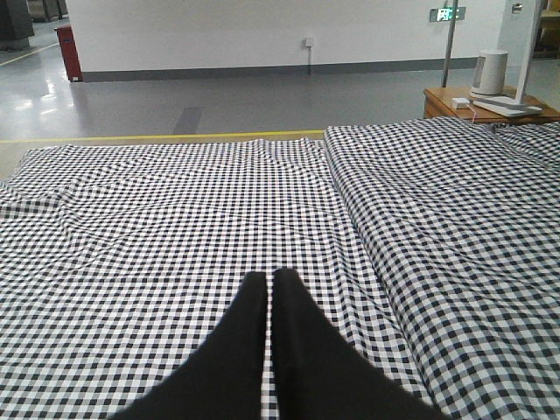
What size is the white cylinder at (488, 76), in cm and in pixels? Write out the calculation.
True size ≈ 18.4 cm
Edges: (486, 94), (493, 50)
Size in the image = √((493 - 486)² + (94 - 50)²) = 45 px
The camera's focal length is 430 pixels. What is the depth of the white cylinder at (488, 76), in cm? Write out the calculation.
Distance from the camera = focal length × true size / size in the image = 430 × 18.4 / 45 = 175.8 cm
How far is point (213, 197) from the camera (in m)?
1.15
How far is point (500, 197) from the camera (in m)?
0.93
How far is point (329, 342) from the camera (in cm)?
8.1
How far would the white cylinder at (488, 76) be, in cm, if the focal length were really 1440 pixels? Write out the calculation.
Distance from the camera = focal length × true size / size in the image = 1440 × 18.4 / 45 = 588.8 cm
